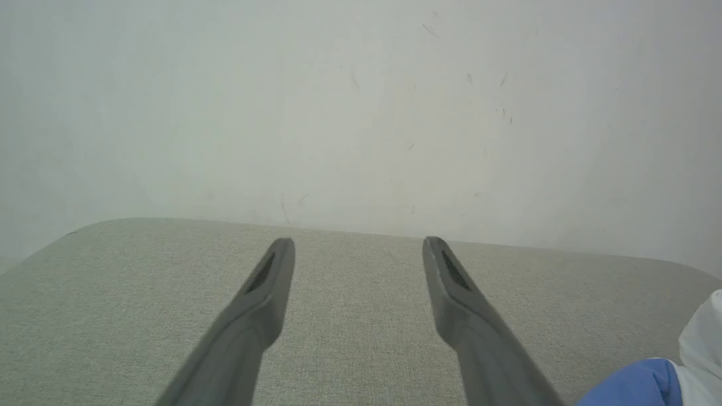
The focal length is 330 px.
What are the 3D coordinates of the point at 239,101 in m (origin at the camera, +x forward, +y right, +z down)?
(0.586, -0.220, -0.182)

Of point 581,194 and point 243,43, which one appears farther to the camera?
point 581,194

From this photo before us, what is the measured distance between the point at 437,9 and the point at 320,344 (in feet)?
1.729

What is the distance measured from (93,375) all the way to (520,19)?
708 millimetres

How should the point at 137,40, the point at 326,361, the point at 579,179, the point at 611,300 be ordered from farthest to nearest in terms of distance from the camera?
the point at 579,179 → the point at 137,40 → the point at 611,300 → the point at 326,361

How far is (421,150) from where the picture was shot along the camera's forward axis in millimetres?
630

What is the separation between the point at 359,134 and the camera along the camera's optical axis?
2.014 ft

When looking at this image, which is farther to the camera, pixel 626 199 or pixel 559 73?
pixel 626 199

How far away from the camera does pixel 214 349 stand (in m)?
0.063

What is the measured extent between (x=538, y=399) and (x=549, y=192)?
723 millimetres

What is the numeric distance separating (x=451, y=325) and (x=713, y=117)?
90.8 centimetres

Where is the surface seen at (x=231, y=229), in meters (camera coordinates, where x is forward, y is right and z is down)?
(0.490, -0.194, 0.039)

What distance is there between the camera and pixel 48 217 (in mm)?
683

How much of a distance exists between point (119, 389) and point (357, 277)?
23.7 cm

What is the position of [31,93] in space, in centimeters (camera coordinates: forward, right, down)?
(57.2, -60.0, -20.0)

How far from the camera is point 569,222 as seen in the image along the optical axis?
27.89 inches

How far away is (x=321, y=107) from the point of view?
59.2 cm

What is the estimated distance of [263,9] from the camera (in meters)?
0.522

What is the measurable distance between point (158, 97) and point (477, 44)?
569 millimetres

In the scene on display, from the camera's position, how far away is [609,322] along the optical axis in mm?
350

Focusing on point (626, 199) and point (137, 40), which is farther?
point (626, 199)

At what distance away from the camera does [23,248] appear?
71.4 centimetres

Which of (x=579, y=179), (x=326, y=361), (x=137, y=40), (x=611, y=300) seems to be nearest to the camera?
(x=326, y=361)
